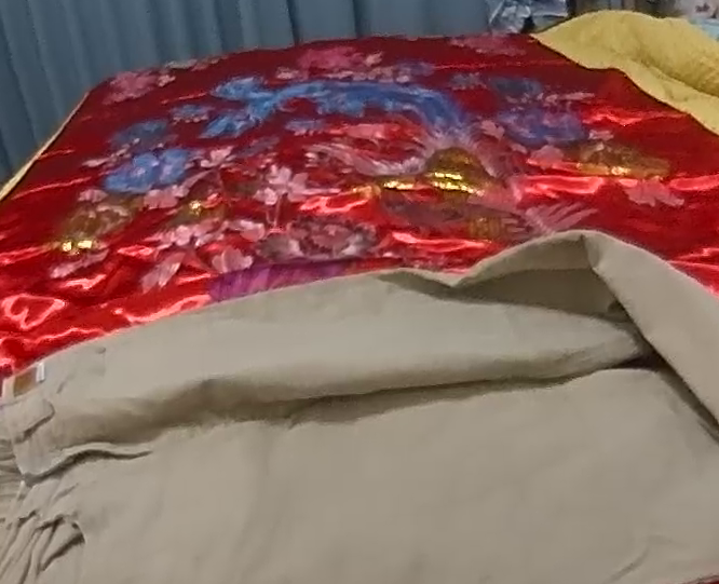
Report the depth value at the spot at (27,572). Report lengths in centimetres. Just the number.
37.4
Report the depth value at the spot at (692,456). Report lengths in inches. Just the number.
17.4
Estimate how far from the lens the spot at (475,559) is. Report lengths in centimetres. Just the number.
38.2
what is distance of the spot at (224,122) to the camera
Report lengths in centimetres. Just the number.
124.2
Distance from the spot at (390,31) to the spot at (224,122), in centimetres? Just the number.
184.4
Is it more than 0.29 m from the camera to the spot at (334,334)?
Yes.
